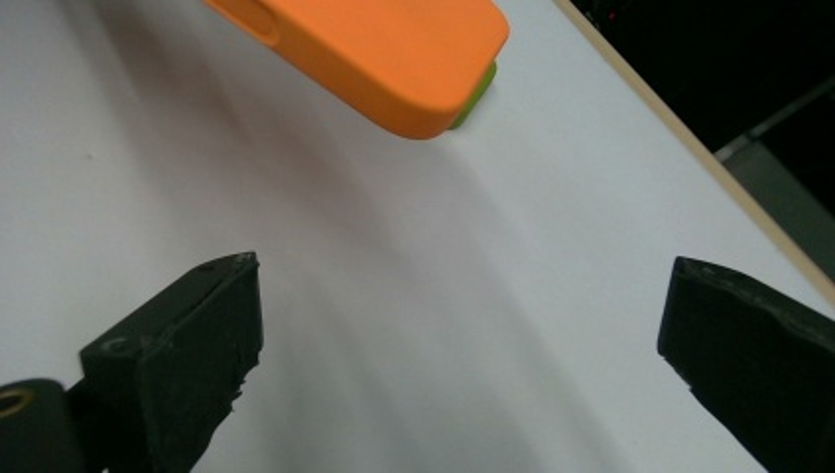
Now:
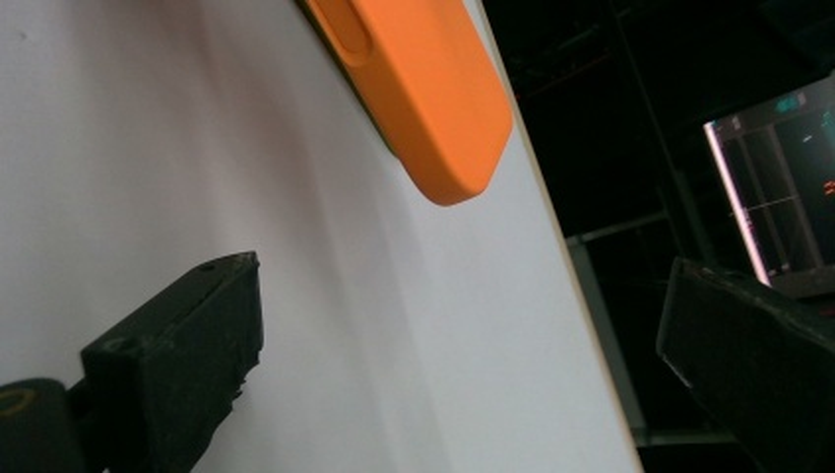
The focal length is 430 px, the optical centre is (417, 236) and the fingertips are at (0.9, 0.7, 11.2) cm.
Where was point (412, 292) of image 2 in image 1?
[494, 245]
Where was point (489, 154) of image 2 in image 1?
[468, 67]
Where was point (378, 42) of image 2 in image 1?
[277, 11]
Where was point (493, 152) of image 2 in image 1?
[475, 63]
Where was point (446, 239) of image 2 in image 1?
[514, 176]
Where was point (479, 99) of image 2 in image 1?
[443, 19]
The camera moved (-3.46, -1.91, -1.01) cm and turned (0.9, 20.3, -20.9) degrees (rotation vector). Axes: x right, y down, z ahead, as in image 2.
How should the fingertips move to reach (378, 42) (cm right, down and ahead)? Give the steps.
Match in image 1: (277, 11)
Lens distortion: small
Without the rotation = (277, 11) rotated by (-0.9, -20.3, 20.9) degrees = (197, -86)
Disparity in x = 197 − 378 = -181 px
Pixels from centre = 197 − 417 = -220 px
Depth = (focal length × move right − pixels from centre × move ahead) ÷ disparity = (430 × (-3.46) − (-220) × (-1.01)) ÷ (-181) = (-1487.8 − 222.2) ÷ (-181) = -1710 ÷ (-181) = 9.4 cm
Right of the camera = (x − centre x) × depth ÷ focal length = (378 − 417) × 9.4 ÷ 430 = -0.9 cm
Down from the camera = (y − centre y) × depth ÷ focal length = (42 − 236) × 9.4 ÷ 430 = -4.2 cm
From the fingertips = (right, down, depth) − fingertips = (-0.9, -4.2, 9.4) − (0.9, 0.7, 11.2) = (-1.8, -4.9, -1.8) cm
Would closing now pinch that exact spot? no
